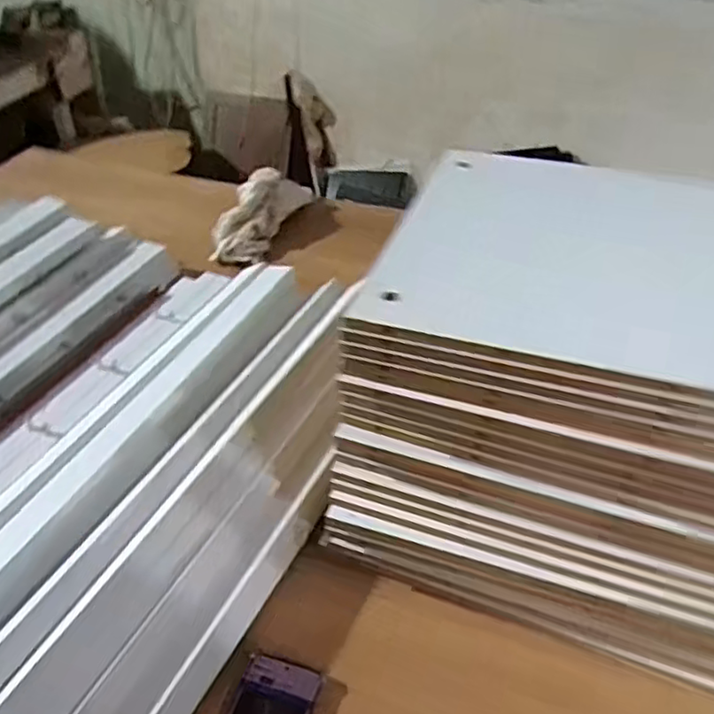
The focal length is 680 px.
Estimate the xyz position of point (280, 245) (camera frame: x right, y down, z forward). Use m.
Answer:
(-0.144, -0.208, 1.272)

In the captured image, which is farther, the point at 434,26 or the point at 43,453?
the point at 434,26

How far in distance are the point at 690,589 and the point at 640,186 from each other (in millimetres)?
561

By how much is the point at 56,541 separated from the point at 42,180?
3.349 feet

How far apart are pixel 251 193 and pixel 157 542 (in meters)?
0.790

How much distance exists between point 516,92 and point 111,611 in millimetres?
2379

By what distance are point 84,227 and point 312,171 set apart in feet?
5.801

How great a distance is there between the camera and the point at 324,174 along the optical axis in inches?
111.10

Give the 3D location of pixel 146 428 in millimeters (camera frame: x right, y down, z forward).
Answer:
(-249, 84, 804)

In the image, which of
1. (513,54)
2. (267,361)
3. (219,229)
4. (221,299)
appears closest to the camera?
(267,361)

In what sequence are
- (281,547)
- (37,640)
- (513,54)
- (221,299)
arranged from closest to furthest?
1. (37,640)
2. (281,547)
3. (221,299)
4. (513,54)

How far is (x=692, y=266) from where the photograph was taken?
3.167 feet

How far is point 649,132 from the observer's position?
2.509m

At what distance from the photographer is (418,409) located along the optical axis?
24.69 inches

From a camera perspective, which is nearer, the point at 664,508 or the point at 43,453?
the point at 664,508

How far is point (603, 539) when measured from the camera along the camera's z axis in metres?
0.644

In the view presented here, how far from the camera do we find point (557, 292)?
0.969 m

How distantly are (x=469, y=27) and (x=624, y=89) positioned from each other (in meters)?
0.600

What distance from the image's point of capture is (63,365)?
995 millimetres

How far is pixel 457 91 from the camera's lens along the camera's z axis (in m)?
2.563

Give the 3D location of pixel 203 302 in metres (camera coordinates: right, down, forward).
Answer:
(-0.237, -0.084, 1.046)

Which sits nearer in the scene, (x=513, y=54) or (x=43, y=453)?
(x=43, y=453)

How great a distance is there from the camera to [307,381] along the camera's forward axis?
2.751ft
